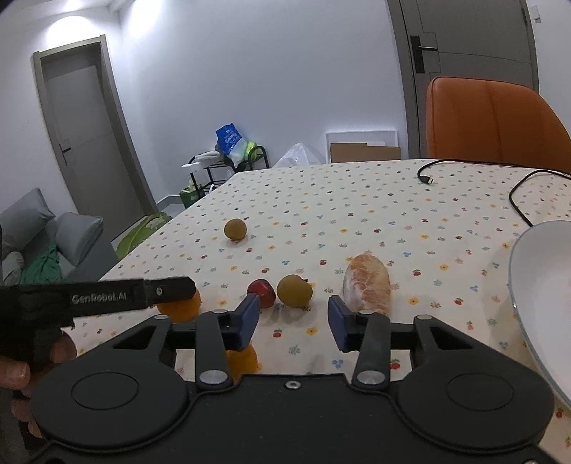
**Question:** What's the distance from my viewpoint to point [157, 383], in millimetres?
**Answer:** 50 mm

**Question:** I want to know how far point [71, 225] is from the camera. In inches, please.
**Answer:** 52.5 in

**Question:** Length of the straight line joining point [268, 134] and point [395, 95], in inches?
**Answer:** 35.9 in

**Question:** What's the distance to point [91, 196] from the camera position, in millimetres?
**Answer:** 2061 mm

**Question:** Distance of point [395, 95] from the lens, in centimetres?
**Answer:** 134.3 cm

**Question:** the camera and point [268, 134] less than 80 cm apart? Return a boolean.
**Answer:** false

